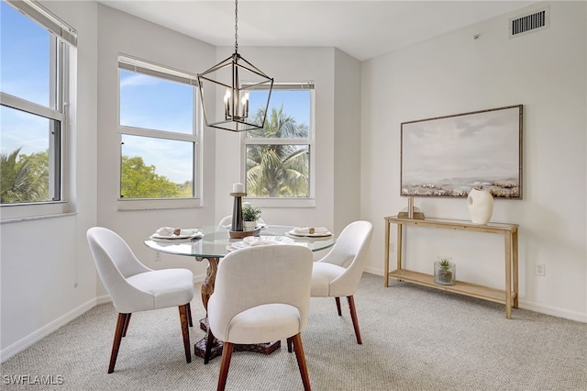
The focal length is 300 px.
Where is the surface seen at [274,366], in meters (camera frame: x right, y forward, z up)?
(-0.11, 1.83, -1.04)

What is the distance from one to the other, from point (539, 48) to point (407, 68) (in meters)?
1.26

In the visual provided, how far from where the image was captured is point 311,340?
2.15 m

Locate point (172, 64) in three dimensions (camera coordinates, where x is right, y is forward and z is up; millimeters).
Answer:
(-1323, 3307, 1434)

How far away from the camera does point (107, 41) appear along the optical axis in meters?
2.88

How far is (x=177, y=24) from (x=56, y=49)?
1152 mm

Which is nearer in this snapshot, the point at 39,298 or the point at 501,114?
the point at 39,298

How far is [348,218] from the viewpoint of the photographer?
3.89 meters

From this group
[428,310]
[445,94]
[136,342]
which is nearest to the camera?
[136,342]

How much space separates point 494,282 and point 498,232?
669 mm

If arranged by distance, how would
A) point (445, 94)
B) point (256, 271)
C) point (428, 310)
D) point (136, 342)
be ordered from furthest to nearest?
point (445, 94), point (428, 310), point (136, 342), point (256, 271)

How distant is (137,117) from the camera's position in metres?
3.15

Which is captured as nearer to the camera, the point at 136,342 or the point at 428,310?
the point at 136,342

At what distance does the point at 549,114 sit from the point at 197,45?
362cm

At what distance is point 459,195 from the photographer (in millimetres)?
3191

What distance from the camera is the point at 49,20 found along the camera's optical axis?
7.68 feet

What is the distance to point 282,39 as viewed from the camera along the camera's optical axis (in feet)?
11.3

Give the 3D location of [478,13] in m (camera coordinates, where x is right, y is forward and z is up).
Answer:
(1.80, 2.93, 1.77)

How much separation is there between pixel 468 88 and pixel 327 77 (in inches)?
60.4

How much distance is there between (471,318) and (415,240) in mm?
1138

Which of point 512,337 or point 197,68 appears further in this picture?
point 197,68

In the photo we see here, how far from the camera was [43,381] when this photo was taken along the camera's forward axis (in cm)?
168

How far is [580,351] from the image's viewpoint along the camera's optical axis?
80.5 inches
